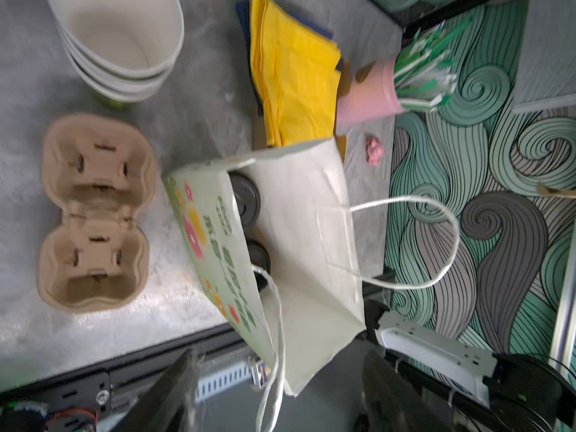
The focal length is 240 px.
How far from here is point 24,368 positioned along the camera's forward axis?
0.292m

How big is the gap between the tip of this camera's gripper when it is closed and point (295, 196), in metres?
0.223

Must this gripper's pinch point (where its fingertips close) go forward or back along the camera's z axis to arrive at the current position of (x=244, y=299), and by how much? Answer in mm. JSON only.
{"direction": "forward", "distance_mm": 136}

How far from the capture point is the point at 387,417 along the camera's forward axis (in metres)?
0.075

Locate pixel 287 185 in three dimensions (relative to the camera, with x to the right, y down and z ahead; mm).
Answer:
(-2, -35, 305)

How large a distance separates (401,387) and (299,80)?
474mm

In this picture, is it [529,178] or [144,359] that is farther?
[529,178]

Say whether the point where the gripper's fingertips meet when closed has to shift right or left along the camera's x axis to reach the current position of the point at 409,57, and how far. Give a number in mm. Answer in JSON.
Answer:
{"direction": "right", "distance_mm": 216}

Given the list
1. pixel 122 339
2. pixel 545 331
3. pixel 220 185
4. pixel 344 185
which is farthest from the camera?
pixel 545 331

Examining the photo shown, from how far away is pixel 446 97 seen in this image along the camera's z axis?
48.5 cm

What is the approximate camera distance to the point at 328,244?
29.0 cm

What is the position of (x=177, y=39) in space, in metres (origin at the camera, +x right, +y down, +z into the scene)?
(-0.095, -0.140, 0.208)

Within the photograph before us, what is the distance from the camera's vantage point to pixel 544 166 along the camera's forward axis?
58.6cm

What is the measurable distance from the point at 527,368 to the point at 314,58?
1.930ft

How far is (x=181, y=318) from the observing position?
41.1 centimetres

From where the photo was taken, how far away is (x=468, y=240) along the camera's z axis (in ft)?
2.304

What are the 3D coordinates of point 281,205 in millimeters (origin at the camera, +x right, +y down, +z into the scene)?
(-10, -12, 334)

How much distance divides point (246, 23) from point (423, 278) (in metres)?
0.804

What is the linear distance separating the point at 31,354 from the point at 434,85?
0.769 meters

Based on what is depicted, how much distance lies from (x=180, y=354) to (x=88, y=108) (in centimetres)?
38.0

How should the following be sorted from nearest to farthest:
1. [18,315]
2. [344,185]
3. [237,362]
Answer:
[344,185], [18,315], [237,362]

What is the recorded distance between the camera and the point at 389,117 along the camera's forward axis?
0.754 meters

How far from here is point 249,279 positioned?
194 mm

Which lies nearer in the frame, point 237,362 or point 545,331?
point 237,362

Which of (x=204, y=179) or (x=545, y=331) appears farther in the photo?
(x=545, y=331)

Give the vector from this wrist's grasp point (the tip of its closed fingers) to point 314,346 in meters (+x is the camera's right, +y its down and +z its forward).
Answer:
(0.033, 0.084, 0.176)

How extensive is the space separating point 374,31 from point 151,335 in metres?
0.840
